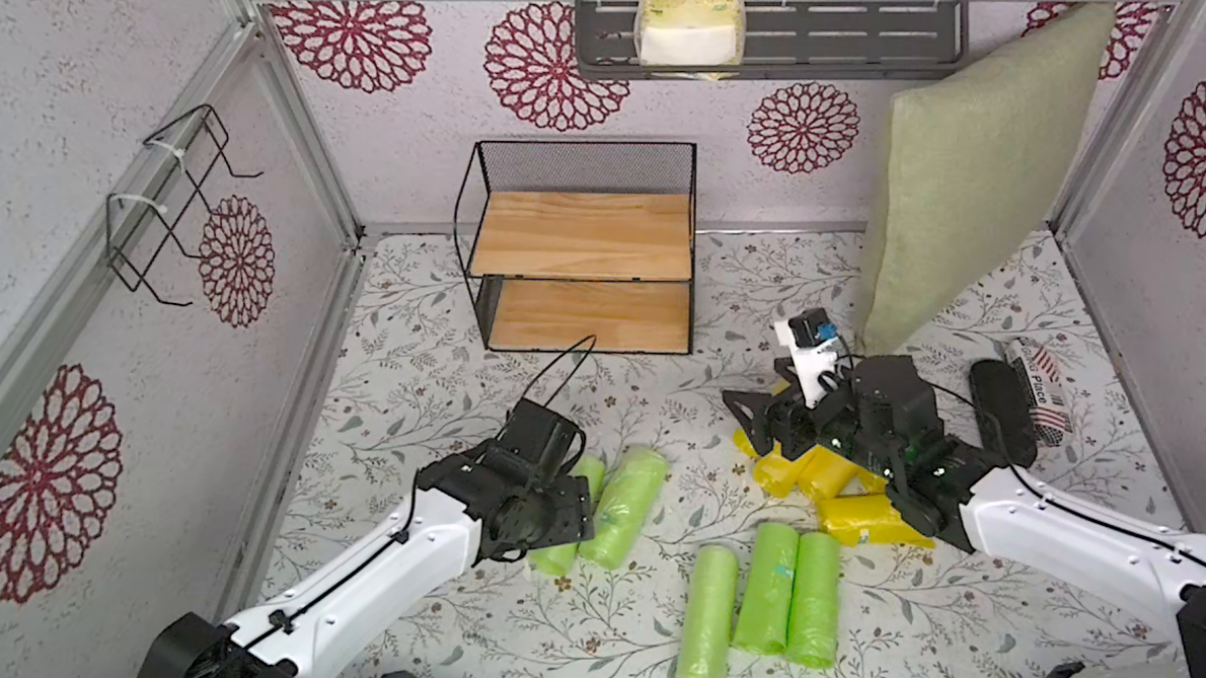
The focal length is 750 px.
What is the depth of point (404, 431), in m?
1.01
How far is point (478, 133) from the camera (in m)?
1.15
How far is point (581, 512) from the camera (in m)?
0.80
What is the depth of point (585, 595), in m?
0.86
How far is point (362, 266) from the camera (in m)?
1.22
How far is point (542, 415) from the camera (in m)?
0.69
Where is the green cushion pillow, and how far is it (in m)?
(978, 150), 0.859 m
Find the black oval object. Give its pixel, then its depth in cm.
(1008, 382), 102.4 cm
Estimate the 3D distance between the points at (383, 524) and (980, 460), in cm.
48.2
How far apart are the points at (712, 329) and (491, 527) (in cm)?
57.1
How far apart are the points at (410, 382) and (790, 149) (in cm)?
66.7
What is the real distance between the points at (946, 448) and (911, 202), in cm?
32.5
